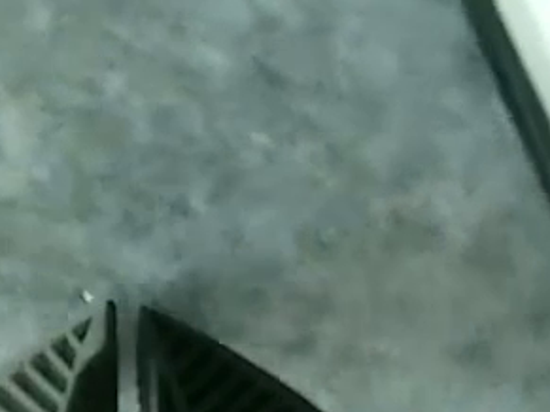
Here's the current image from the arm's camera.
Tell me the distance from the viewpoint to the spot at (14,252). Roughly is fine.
From the look of it, the spot at (14,252) is 0.11 m from the camera.
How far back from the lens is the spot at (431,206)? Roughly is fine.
The distance from the camera to the spot at (431,206) is 0.12 m.
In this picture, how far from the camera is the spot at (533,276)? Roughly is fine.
The camera's distance to the spot at (533,276) comes out to 0.12 m.
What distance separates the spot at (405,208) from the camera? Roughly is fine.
The camera is separated from the spot at (405,208) by 0.12 m.
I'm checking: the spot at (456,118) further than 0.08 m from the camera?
yes
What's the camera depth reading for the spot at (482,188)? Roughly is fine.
The camera is separated from the spot at (482,188) by 0.12 m.
